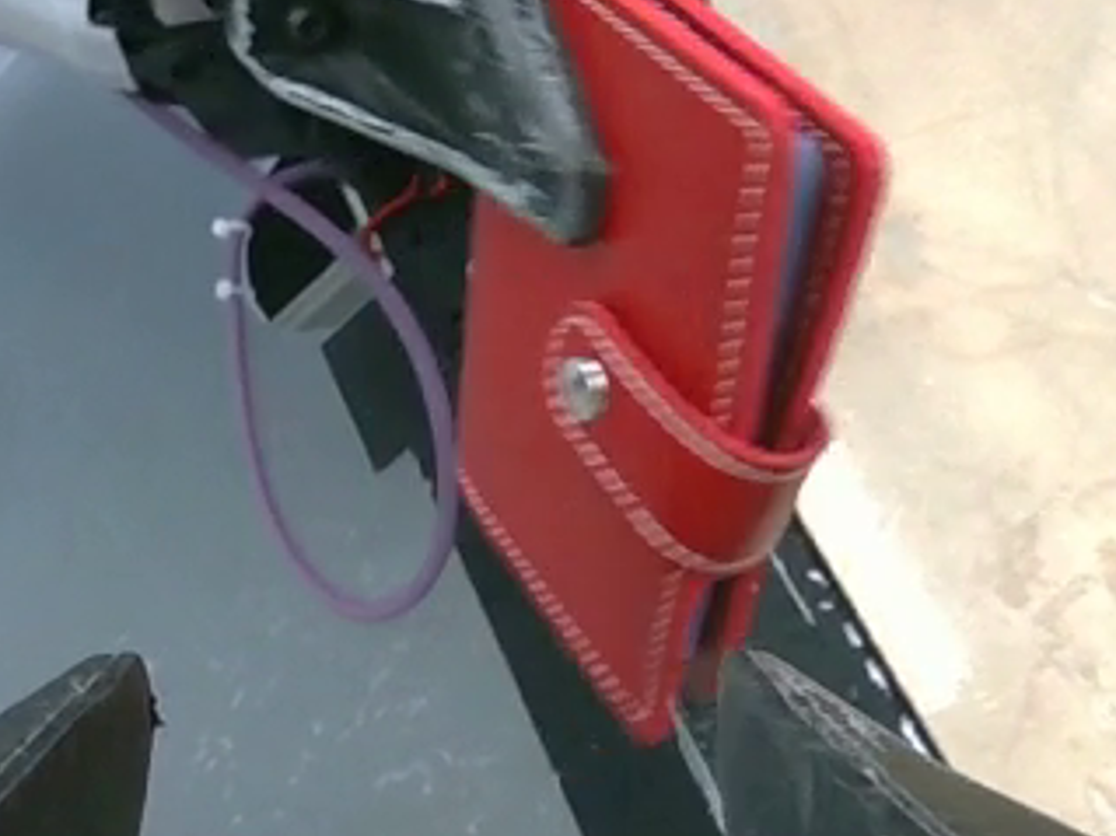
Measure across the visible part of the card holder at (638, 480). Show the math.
True size ≈ 10.3 cm
Edge pixels: (604, 702), (707, 3)
Apparent size = √((707 − 604)² + (702 − 3)²) = 707 px
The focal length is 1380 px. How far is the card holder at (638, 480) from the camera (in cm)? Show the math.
Distance = focal length × true size / apparent size = 1380 × 10.3 / 707 = 20.1 cm
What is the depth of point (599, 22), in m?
0.170
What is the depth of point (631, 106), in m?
0.170
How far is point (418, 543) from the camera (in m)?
0.508
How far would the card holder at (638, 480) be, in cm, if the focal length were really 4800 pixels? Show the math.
Distance = focal length × true size / apparent size = 4800 × 10.3 / 707 = 69.9 cm
